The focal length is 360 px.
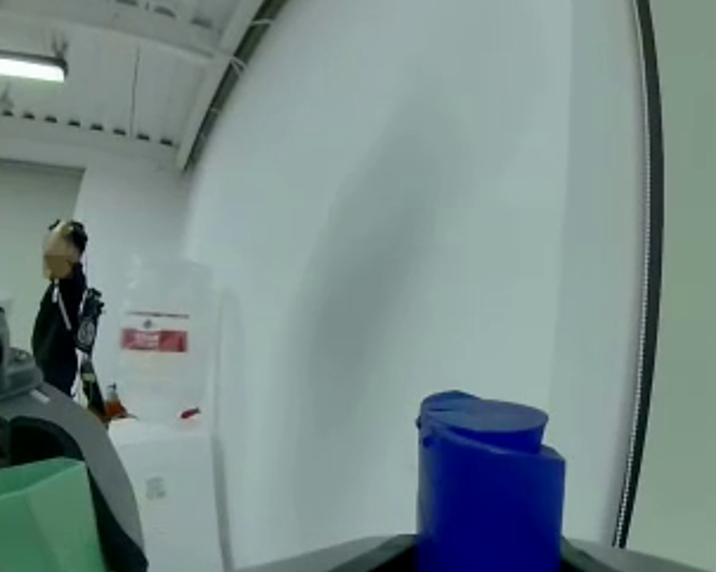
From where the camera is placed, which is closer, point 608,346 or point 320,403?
point 608,346

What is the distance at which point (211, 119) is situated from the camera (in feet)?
9.738

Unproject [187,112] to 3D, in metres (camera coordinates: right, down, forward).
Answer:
(-1.511, -1.493, 3.105)

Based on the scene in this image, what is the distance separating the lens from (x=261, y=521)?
0.711m

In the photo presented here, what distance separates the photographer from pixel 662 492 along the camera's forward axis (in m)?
0.216

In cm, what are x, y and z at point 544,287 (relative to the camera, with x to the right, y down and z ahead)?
(12.9, -0.3, 22.8)

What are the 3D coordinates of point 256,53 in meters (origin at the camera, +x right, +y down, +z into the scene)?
(-0.626, -1.295, 1.977)

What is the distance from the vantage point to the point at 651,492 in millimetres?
226

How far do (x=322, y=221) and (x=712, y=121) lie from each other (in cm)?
53.2

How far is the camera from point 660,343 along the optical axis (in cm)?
25.9

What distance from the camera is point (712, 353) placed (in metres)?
0.213

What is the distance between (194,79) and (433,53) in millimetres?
2874

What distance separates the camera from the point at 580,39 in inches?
9.97

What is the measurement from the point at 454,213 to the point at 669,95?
30.1 centimetres

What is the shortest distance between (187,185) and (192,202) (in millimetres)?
1113

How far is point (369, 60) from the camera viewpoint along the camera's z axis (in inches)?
22.97

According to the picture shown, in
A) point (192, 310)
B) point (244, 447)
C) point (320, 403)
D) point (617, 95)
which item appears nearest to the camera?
point (617, 95)

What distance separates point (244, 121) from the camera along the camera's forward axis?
1532 millimetres

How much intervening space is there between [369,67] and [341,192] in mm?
229

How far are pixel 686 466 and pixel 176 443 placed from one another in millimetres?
1124

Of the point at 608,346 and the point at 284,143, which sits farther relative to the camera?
the point at 284,143

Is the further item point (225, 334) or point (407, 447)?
point (225, 334)

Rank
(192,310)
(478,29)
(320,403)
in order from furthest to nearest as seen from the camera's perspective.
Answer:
(192,310), (320,403), (478,29)
